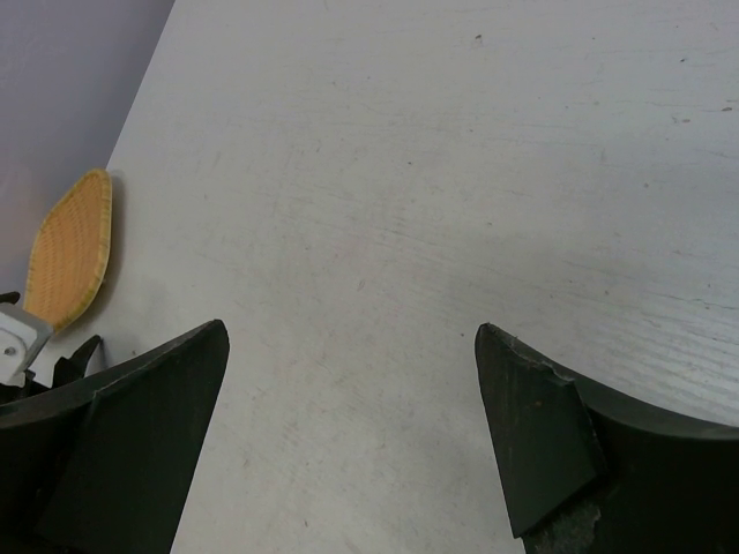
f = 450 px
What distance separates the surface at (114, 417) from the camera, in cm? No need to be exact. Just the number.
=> 9
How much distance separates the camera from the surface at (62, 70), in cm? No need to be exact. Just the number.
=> 59
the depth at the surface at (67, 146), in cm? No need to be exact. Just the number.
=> 61
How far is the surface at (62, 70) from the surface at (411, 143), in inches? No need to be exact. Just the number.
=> 22
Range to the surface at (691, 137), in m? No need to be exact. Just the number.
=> 0.21
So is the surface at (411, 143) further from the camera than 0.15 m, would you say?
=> Yes
